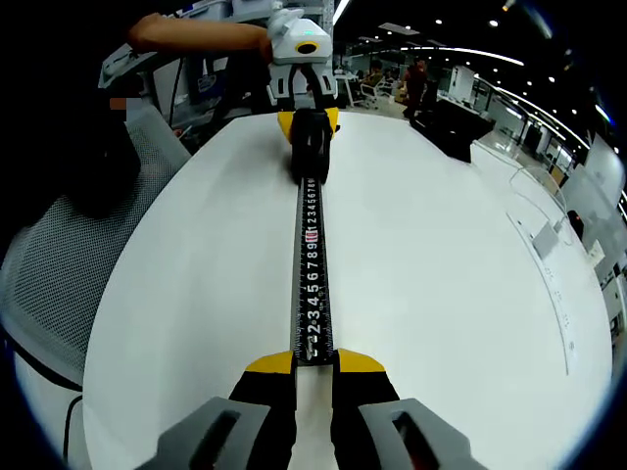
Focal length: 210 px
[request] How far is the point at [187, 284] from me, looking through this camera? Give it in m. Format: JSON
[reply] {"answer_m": 0.156}
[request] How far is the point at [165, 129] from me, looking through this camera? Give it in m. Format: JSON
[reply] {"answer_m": 0.272}
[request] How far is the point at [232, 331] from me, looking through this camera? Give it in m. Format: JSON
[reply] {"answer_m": 0.135}
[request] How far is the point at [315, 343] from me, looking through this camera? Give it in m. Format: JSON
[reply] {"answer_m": 0.122}
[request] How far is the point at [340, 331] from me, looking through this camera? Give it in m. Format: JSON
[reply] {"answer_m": 0.138}
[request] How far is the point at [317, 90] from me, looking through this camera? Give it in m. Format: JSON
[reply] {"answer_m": 0.233}
